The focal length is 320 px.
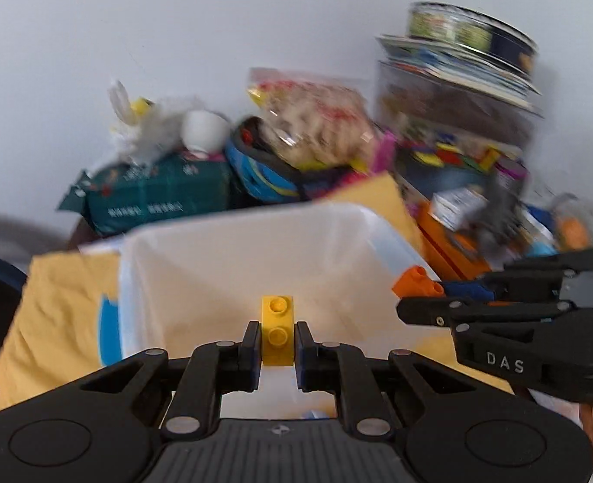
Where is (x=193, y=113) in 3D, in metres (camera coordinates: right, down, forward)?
(-0.183, -0.235, 0.534)

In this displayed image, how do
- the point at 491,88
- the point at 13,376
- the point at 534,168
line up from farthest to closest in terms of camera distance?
the point at 534,168 → the point at 491,88 → the point at 13,376

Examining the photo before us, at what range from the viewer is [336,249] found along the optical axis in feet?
1.268

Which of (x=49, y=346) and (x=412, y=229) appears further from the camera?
(x=412, y=229)

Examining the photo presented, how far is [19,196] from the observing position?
578mm

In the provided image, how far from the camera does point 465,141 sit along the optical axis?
550 mm

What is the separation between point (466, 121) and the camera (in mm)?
521

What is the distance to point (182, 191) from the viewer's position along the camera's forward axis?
1.692 feet

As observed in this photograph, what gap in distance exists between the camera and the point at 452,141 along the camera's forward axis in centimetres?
54.9

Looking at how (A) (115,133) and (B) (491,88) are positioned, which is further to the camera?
(A) (115,133)

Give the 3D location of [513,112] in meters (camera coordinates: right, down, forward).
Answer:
(0.437, -0.262, 0.502)

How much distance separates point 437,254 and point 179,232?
0.399 m

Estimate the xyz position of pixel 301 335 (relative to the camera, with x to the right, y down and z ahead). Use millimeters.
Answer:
(2, 36, 120)

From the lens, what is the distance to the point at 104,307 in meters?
0.240

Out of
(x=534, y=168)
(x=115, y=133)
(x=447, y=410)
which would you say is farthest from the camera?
(x=534, y=168)

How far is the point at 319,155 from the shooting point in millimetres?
551

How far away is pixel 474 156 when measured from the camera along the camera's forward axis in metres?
0.553

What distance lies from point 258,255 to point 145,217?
0.281m

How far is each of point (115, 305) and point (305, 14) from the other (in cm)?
62.9

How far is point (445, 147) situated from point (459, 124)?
0.057 meters

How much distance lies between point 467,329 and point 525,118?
24.21 inches

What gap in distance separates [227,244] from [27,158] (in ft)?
2.047
